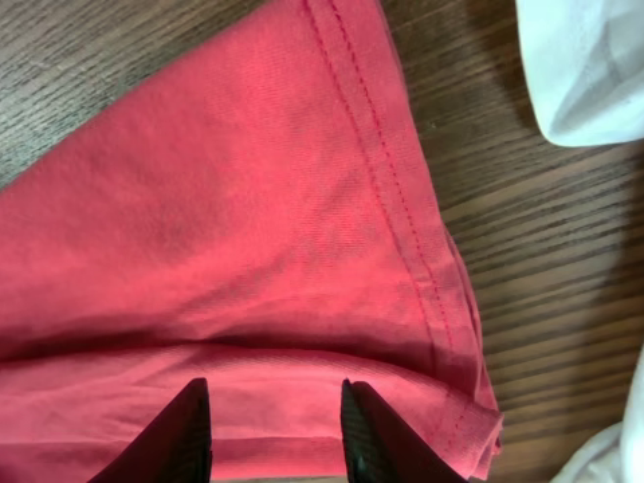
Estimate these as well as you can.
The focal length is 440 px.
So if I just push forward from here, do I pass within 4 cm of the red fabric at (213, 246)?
Yes

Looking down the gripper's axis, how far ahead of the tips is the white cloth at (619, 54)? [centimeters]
4.9 cm

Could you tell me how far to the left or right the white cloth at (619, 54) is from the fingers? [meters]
0.085 m right

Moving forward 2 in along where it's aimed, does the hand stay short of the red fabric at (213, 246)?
Yes

